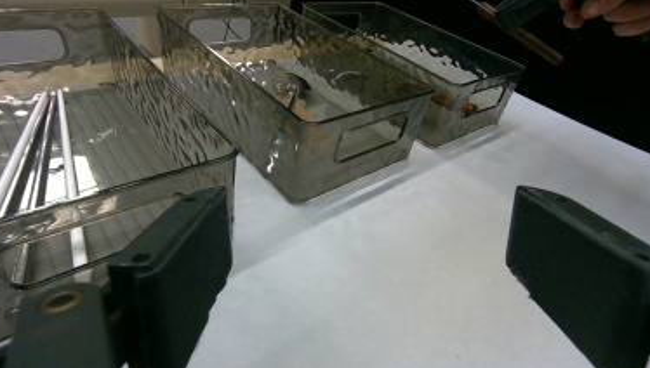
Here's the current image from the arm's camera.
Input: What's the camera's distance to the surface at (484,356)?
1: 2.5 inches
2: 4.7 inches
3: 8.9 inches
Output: 3
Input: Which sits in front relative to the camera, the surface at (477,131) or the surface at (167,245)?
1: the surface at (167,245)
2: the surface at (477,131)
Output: 1
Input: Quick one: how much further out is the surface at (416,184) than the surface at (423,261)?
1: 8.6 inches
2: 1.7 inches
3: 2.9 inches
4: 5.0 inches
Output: 3
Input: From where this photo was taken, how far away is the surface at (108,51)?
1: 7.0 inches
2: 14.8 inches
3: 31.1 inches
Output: 2
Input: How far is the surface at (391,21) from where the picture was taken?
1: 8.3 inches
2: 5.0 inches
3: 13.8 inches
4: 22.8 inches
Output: 4
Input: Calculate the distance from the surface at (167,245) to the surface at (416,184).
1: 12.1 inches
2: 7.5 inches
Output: 1
